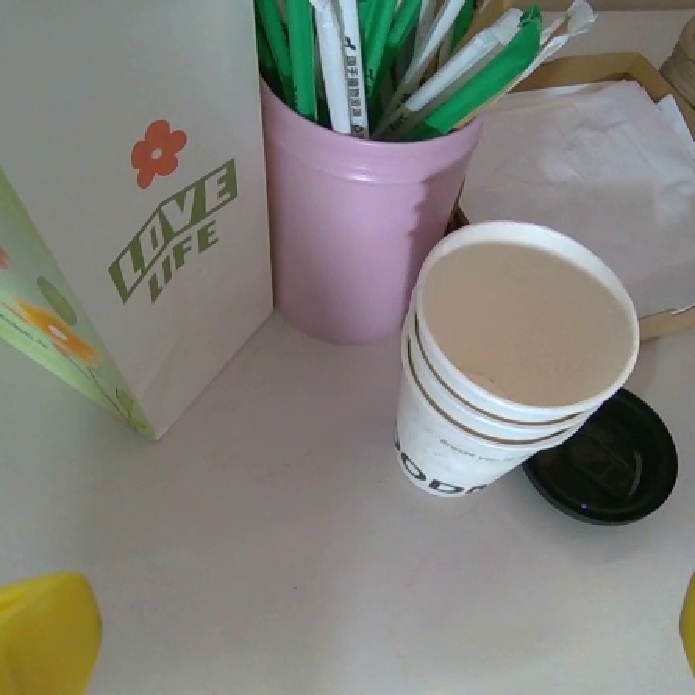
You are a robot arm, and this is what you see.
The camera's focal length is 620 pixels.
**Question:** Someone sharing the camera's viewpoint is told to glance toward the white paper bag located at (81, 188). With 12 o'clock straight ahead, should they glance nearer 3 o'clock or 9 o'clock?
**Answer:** 9 o'clock

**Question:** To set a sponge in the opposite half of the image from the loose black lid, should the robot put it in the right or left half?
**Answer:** left

